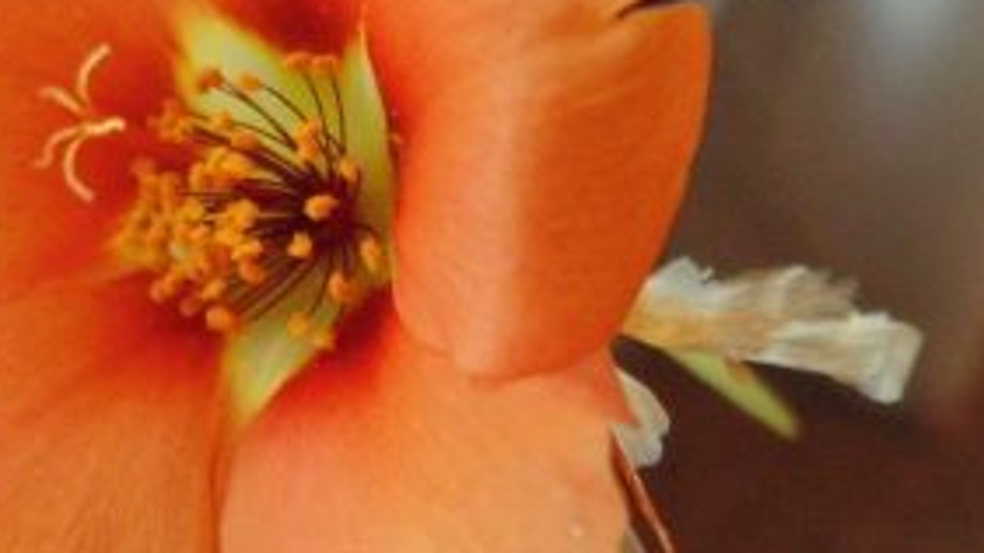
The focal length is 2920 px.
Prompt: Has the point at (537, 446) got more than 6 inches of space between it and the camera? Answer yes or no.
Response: No

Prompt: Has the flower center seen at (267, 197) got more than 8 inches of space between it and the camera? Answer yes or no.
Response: No

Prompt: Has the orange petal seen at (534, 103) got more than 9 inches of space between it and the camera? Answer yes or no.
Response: No

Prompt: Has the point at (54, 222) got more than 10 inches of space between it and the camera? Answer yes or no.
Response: No

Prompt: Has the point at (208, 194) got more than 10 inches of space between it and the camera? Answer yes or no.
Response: No

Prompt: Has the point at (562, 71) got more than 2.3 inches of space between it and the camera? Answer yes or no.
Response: Yes

